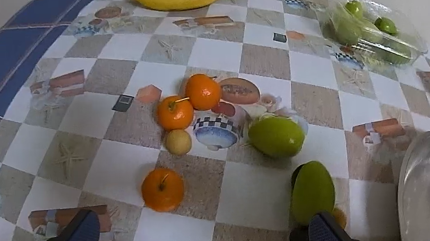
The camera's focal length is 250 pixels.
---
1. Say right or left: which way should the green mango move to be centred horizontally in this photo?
left
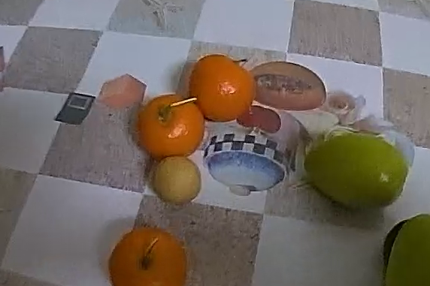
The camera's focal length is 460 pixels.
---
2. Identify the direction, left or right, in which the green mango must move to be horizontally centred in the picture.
left
